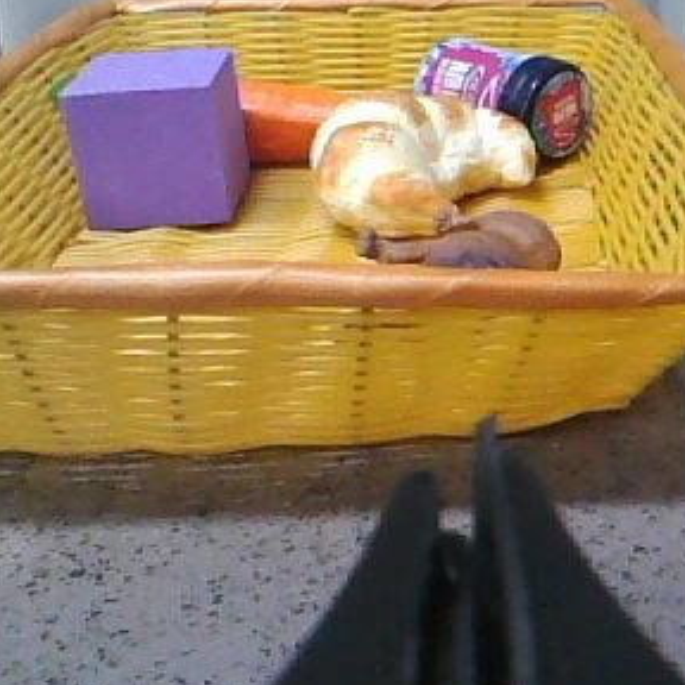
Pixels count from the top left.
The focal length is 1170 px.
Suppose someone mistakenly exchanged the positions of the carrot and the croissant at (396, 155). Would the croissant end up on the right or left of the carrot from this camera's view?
Left
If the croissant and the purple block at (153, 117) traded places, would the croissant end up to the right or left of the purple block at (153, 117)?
Left
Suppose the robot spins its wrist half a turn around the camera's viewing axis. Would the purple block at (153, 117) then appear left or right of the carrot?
Right
